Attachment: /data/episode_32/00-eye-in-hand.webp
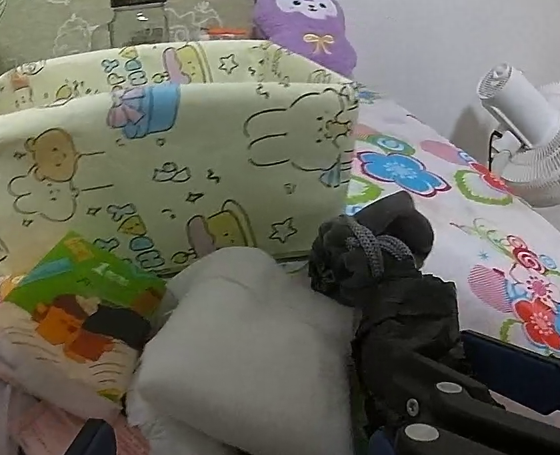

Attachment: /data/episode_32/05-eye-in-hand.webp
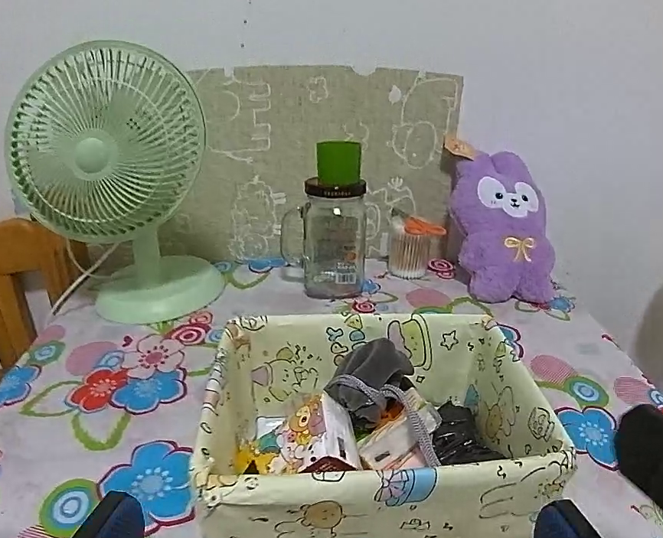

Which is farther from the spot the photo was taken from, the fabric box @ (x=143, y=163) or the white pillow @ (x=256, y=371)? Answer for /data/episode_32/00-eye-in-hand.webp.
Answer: the fabric box
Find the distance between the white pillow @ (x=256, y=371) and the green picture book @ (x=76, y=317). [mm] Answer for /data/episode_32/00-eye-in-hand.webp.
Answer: around 69 millimetres
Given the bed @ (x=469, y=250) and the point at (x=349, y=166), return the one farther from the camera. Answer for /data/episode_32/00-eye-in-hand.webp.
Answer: the bed @ (x=469, y=250)
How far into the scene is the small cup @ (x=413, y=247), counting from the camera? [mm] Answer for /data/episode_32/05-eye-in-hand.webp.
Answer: around 627 millimetres
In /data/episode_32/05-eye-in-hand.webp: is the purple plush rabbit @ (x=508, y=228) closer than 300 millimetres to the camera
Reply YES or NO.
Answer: NO
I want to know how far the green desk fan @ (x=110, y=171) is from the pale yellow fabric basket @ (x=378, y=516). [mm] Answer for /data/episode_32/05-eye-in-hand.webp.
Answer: around 383 millimetres
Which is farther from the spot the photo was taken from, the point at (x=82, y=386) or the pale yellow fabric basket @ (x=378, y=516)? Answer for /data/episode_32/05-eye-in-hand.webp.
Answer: the point at (x=82, y=386)
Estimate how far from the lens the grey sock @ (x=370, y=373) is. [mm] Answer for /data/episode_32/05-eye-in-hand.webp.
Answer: around 283 millimetres
